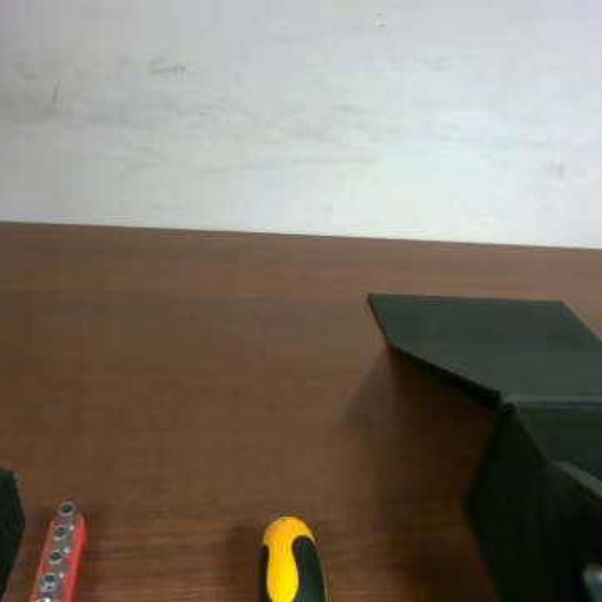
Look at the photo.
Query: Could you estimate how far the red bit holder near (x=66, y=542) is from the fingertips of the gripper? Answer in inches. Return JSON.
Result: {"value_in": 8.0}
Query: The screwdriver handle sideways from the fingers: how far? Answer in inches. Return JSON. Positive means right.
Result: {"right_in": 0.2}
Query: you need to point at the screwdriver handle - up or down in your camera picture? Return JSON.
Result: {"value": "down"}
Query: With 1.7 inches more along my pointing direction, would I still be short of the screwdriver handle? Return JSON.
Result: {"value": true}
